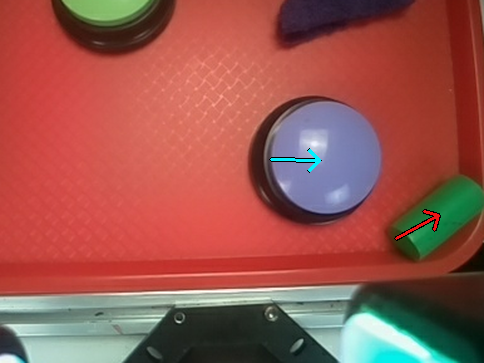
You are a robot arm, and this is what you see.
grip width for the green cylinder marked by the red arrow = 3.1 centimetres
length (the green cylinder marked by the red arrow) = 7.1 centimetres
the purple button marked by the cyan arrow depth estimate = 26.1 centimetres
